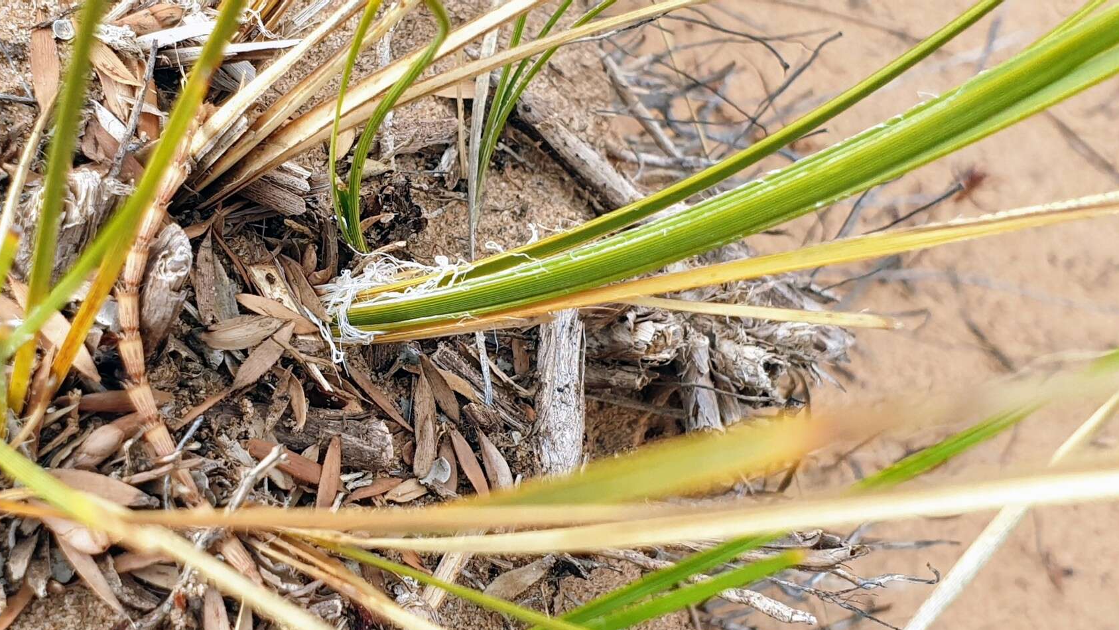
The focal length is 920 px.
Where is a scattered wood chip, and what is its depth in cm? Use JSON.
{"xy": [354, 434], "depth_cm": 30.0}
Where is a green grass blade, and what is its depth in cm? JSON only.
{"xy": [993, 423], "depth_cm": 21.5}
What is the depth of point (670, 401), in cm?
43.2
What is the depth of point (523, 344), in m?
0.364
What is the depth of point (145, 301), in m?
0.253
